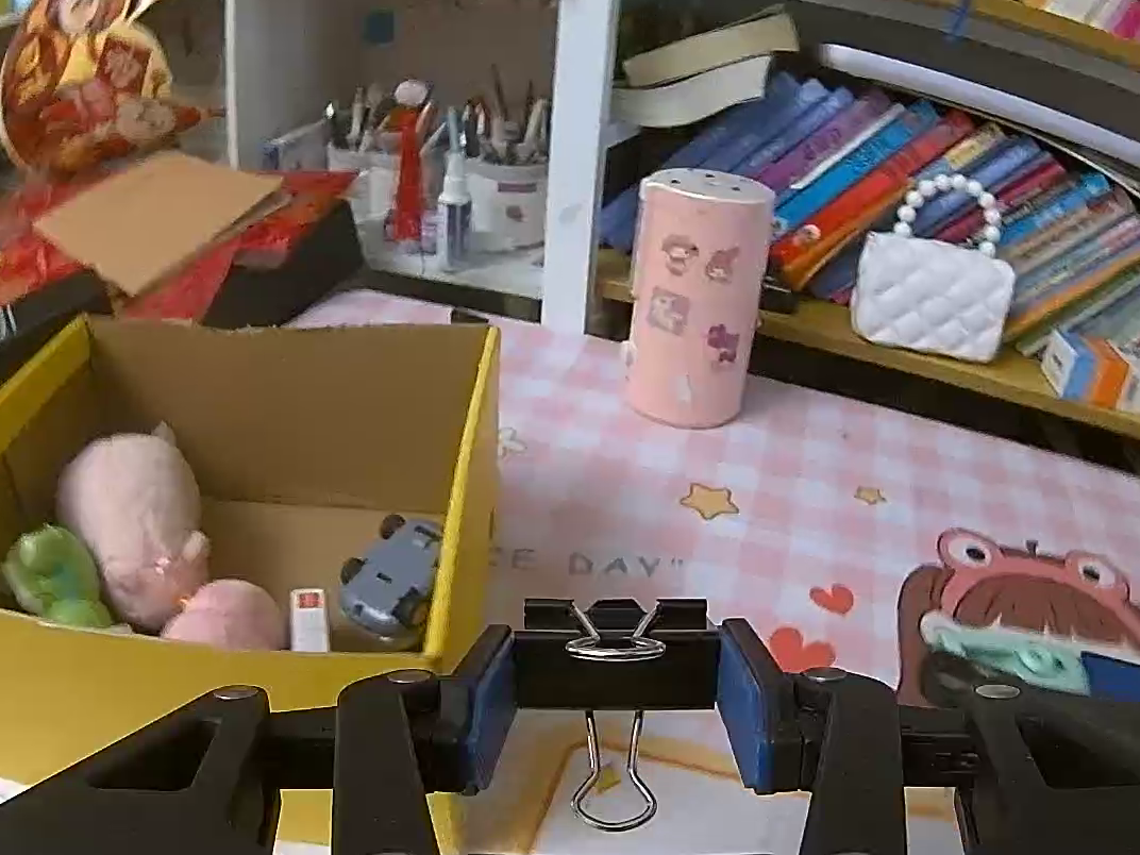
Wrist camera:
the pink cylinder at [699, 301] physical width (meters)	0.086
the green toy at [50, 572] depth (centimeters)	28.4
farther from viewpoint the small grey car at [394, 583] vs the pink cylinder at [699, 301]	pink cylinder
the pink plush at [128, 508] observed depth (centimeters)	31.6
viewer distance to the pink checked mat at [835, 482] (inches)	20.6
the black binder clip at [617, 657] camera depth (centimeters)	12.8
